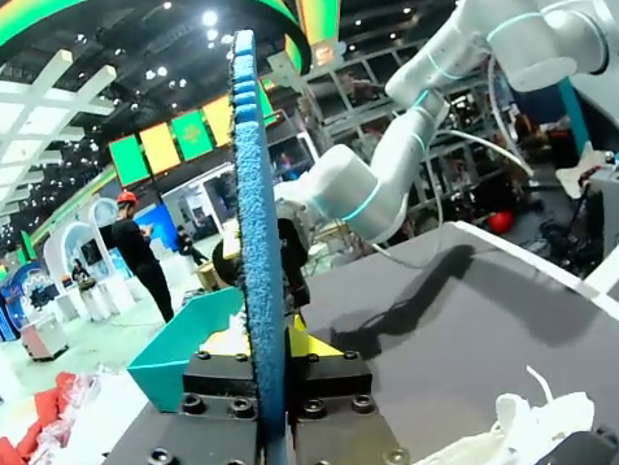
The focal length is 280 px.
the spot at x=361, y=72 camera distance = 7ft.
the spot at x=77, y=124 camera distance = 15ft.
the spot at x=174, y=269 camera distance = 17ft.
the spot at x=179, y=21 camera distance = 12ft.
